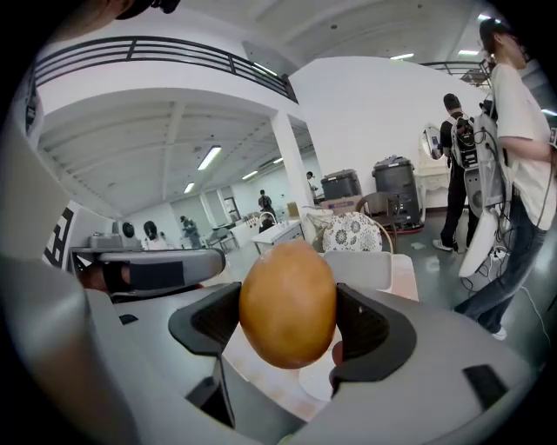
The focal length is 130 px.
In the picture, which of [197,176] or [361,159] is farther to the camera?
[197,176]

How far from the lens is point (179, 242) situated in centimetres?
433.2

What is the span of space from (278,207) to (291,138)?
13.630ft

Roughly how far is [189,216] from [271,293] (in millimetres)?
5868

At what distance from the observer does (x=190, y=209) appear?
4636 mm

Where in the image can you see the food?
(287,305)

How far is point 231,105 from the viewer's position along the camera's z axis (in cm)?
126.7

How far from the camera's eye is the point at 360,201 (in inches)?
60.93

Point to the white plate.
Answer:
(315,380)

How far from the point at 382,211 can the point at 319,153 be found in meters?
1.697

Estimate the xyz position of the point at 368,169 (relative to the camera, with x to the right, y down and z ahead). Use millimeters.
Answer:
(1537, -914, 2005)

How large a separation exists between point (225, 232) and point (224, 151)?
2371mm

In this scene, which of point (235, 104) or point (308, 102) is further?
point (308, 102)

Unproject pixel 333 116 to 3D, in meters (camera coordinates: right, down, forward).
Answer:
(0.965, -1.959, 1.983)

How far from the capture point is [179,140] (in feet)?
5.655

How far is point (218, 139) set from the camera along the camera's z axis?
7.605 ft

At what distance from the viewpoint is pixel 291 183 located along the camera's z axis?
82.49 inches

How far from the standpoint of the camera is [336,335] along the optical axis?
26.8cm

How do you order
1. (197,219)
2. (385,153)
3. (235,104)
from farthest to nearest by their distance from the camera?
(197,219) → (385,153) → (235,104)
